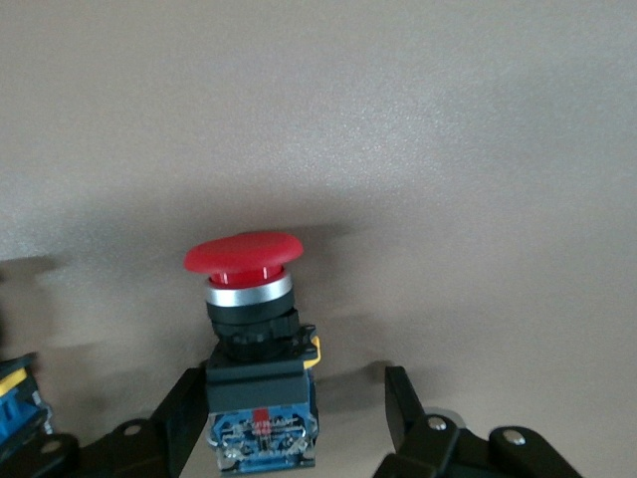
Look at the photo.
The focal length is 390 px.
distance camera to the spot at pixel <26, 456>: 4 inches
the spot at pixel <44, 359> range from camera: 6 inches
measured distance the spot at pixel <90, 111> to the spot at pixel <431, 193>: 5 inches
range to the spot at pixel <336, 407>: 6 inches
distant one of the spot at pixel <613, 345>, the spot at pixel <90, 111>: the spot at pixel <613, 345>
range to the spot at pixel <426, 235>: 6 inches
the spot at pixel <431, 193> distance to camera: 6 inches
